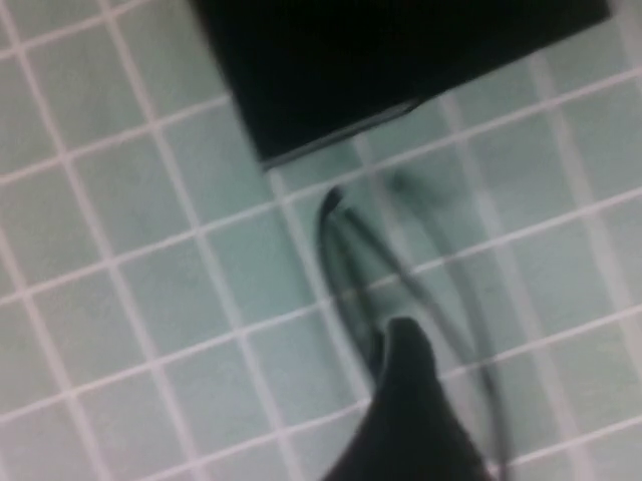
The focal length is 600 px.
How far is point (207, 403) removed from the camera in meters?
0.263

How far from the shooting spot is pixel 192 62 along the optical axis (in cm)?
25.3

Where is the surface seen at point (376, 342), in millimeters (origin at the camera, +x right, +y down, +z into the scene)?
(28, 41, 261)

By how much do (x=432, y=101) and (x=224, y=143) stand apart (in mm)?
90

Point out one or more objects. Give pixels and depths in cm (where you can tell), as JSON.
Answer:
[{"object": "case", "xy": [381, 60], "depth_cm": 24.1}, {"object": "blurred glasses", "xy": [346, 252]}]

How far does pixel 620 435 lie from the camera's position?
264mm

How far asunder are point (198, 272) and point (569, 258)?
0.159 metres

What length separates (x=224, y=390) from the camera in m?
0.262

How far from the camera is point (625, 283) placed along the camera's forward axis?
0.261 metres

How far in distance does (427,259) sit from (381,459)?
196mm

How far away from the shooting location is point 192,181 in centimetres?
25.6

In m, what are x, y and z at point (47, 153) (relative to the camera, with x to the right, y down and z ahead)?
(-0.111, -0.039, 0.256)

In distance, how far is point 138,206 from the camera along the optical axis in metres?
0.257

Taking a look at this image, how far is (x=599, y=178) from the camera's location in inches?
10.16

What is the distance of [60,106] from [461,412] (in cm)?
21.4
